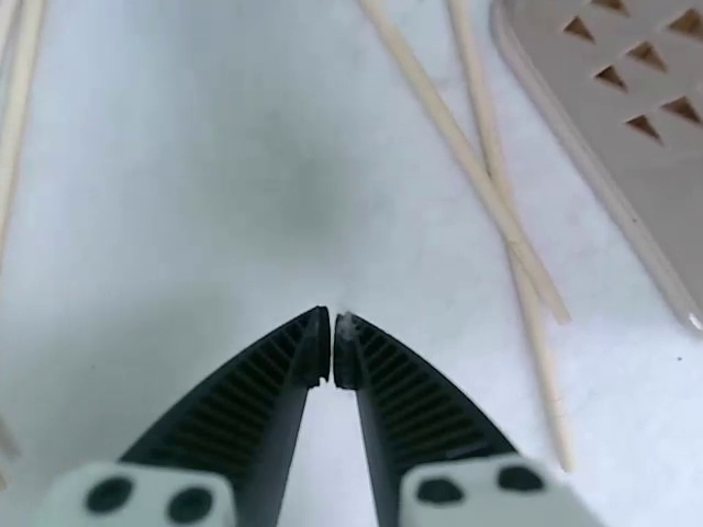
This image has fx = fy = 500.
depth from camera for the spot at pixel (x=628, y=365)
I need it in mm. 171 millimeters.
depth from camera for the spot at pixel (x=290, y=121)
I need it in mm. 169 millimeters.
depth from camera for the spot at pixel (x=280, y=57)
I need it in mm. 170 millimeters.
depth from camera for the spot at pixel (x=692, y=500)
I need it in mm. 170 millimeters.
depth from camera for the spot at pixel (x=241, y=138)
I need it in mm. 168 millimeters.
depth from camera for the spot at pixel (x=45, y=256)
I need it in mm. 166 millimeters.
